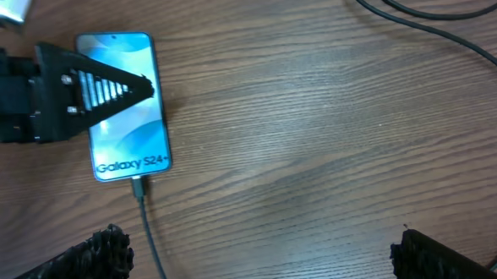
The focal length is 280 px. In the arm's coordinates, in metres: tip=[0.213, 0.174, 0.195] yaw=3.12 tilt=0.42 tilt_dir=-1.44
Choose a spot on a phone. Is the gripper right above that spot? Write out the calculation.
Phone: pixel (130, 152)
Spot straight below the gripper: (281, 173)
Offset right in the image ≈ -0.168 m
Offset up in the image ≈ 0.020 m
Image right, in the arm's axes = (cos(yaw), sin(yaw)) = (cos(3.12), sin(3.12)) = (-1.000, 0.022)
Image up, in the arm's axes = (-sin(yaw), cos(yaw)) = (-0.022, -1.000)
Move = offset right × image right + offset up × image up = -0.168 × (-1.000, 0.022) + 0.020 × (-0.022, -1.000) = (0.168, -0.024) m
New position = tip + move = (0.213, 0.174) + (0.168, -0.024) = (0.381, 0.150) m
Length of the move = √(0.168² + (-0.024)²) = 0.170 m
Lined up (within 0.02 m)? 0.170 ≥ 0.02, so no
